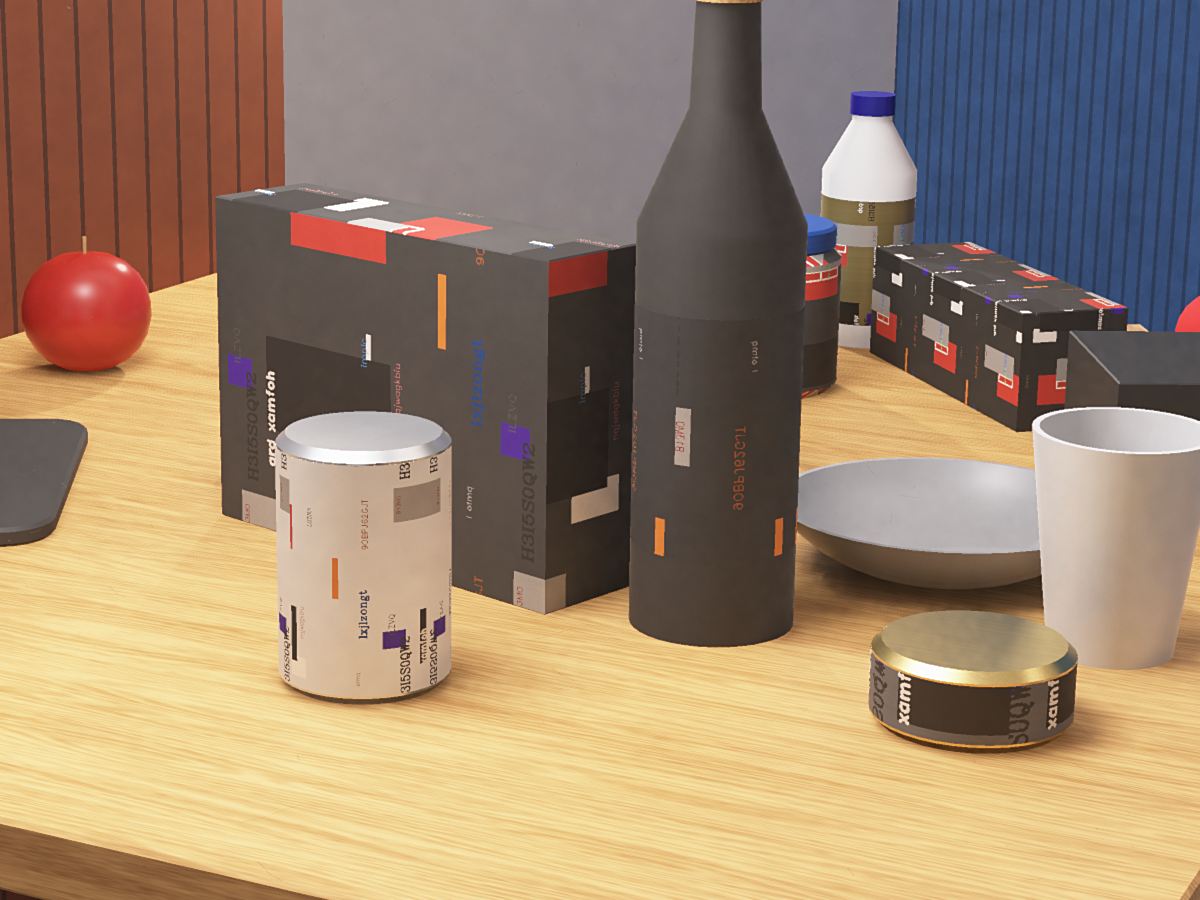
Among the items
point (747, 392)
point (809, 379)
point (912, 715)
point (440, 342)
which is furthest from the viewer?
point (809, 379)

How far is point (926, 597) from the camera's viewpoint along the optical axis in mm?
1276

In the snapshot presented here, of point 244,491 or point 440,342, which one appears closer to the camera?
point 440,342

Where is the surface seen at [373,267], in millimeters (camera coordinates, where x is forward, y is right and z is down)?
(1275, -108, -87)

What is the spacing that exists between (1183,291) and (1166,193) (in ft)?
0.568

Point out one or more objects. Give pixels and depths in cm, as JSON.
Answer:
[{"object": "box", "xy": [981, 326], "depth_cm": 161.0}, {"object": "cup", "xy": [1117, 529], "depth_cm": 115.7}]

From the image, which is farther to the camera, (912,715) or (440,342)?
(440,342)

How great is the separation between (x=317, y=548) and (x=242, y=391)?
26.8 cm

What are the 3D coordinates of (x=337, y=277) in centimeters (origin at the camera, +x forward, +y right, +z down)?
(129.3, -12.7, -8.3)

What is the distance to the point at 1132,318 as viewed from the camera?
4.774 m

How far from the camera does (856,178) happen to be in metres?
1.758

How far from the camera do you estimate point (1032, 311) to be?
156.4 centimetres

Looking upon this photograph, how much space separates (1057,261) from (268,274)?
3.747 meters

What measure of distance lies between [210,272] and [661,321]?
872 mm

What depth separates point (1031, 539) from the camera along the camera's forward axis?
1345 mm

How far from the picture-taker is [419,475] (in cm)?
110.5

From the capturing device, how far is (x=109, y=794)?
1027mm

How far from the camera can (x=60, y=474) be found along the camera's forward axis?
142.0 centimetres
